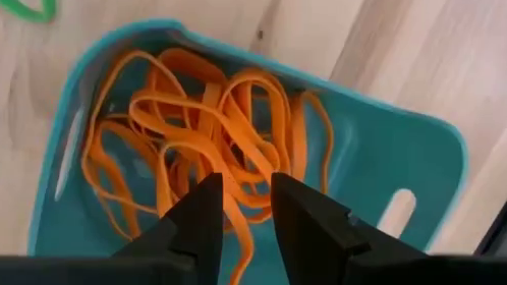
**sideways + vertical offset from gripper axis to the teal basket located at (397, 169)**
The gripper should go 0.086 meters to the right and 0.022 meters down.

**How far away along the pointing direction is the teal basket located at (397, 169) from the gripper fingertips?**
About 0.062 meters, forward only.

